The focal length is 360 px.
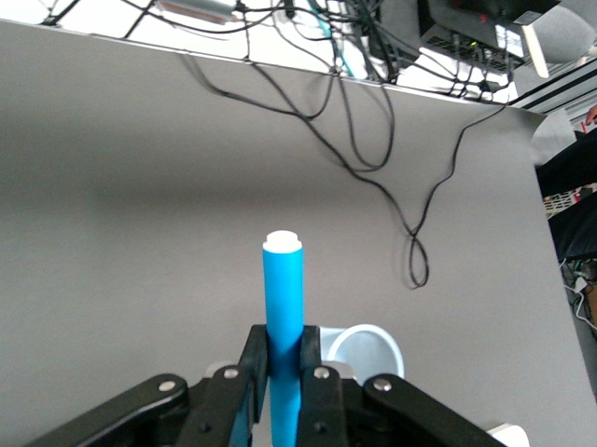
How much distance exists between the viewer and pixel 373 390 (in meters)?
0.11

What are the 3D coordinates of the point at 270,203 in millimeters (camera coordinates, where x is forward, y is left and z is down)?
(440, 37, -26)

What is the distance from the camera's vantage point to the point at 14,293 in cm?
31.1

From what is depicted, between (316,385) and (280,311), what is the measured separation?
0.119 feet

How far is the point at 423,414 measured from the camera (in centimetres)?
9.6

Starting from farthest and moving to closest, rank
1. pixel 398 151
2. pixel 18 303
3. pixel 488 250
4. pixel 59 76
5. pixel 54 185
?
pixel 488 250 → pixel 398 151 → pixel 59 76 → pixel 54 185 → pixel 18 303

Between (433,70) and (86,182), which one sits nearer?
(86,182)

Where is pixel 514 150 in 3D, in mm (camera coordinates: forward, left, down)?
(706, -421, -147)

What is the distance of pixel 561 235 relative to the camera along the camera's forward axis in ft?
3.98

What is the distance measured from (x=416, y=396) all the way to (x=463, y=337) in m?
0.50

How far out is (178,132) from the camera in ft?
1.33

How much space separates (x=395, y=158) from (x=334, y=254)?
0.636 feet

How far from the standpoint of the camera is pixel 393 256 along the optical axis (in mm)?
509

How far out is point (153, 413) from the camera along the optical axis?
101mm

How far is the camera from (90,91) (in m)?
0.37

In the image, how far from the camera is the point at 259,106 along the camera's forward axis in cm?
46.2

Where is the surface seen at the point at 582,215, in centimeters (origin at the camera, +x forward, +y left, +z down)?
(115.4, -90.8, -3.0)

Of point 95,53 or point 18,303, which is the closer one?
point 18,303

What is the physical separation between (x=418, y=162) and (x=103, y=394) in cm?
51.0

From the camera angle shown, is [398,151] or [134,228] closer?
[134,228]

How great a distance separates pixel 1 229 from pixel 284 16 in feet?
1.42

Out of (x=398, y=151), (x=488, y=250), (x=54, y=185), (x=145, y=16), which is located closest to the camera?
(x=54, y=185)

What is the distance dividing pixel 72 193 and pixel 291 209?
23.4 centimetres
